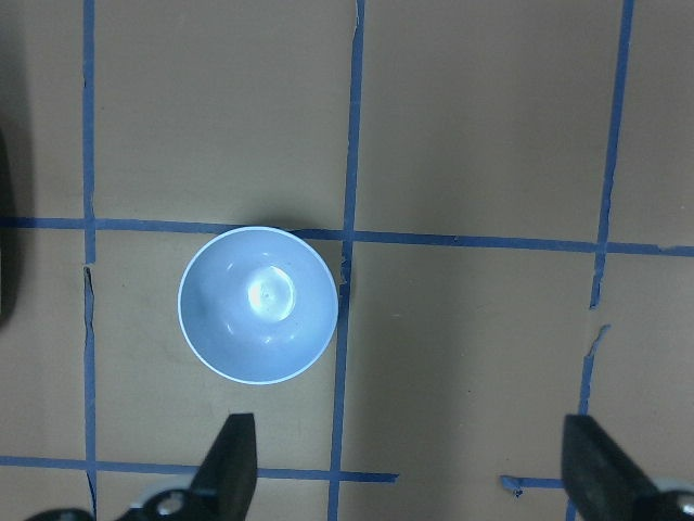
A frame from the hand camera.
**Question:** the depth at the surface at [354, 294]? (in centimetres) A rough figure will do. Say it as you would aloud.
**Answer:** forty-eight centimetres

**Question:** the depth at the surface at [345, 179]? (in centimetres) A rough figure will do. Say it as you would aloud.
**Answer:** forty-seven centimetres

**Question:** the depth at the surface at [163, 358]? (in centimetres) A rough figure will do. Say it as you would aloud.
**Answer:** forty-nine centimetres

